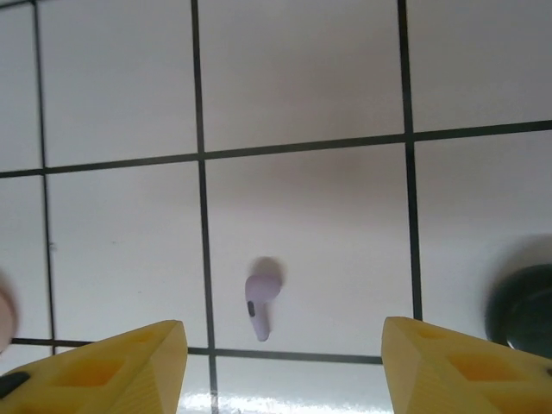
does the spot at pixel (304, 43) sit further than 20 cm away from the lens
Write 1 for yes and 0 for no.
0

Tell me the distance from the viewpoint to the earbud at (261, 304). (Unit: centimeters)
about 16.2 cm

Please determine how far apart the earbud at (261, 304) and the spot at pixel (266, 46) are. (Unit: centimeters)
about 12.4 cm

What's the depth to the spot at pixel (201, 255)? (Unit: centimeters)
about 17.4 cm

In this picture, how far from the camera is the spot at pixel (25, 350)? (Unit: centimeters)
about 20.1 cm

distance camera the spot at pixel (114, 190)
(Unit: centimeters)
about 18.5 cm

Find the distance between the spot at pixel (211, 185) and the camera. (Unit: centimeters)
about 17.2 cm

